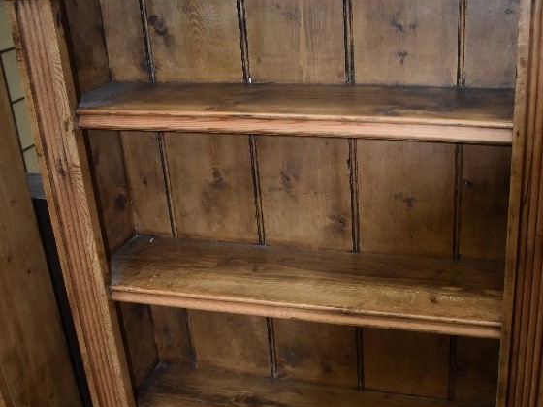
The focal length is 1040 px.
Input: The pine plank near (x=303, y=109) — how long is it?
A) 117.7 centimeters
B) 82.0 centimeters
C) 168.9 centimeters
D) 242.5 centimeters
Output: B
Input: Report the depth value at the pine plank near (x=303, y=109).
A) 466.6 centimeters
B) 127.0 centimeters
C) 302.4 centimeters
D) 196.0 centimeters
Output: D
